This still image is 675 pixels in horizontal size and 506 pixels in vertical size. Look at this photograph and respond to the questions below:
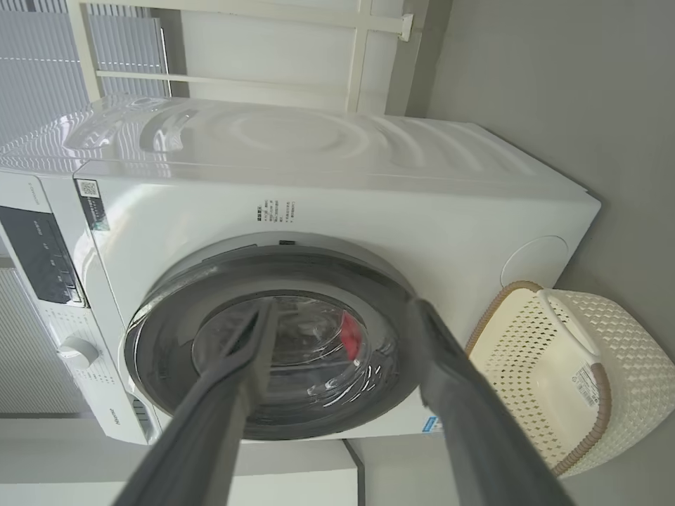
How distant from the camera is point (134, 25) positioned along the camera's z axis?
1218 millimetres

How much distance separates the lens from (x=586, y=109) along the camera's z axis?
57.0cm

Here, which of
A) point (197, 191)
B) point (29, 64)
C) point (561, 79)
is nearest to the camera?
point (197, 191)

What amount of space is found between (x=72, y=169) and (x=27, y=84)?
4.395ft

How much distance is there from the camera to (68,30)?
1.22m

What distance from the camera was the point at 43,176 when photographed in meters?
0.39

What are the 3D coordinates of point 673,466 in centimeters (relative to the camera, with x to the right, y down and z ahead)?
(41.9, 26.4, 39.5)

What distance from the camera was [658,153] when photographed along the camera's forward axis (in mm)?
451

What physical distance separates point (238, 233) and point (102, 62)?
1.27 metres

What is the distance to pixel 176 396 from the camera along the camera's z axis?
22.35 inches

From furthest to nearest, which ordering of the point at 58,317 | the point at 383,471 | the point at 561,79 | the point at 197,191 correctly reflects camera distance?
the point at 383,471
the point at 561,79
the point at 58,317
the point at 197,191

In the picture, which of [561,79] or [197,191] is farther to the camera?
[561,79]

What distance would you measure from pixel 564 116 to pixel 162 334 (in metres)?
0.75

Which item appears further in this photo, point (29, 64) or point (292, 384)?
point (29, 64)

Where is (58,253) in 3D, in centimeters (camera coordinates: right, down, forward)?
(-37.0, 0.0, 44.2)

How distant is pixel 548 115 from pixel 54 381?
2727mm

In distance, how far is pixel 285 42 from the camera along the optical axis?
1284 mm

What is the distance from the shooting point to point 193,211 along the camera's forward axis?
1.425 feet

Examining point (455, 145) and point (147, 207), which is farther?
point (455, 145)

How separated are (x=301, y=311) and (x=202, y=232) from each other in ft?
0.77

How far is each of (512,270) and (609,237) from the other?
14.2 cm

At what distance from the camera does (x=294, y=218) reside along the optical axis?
1.495 feet

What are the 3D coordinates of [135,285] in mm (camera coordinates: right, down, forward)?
(-290, 47, 482)
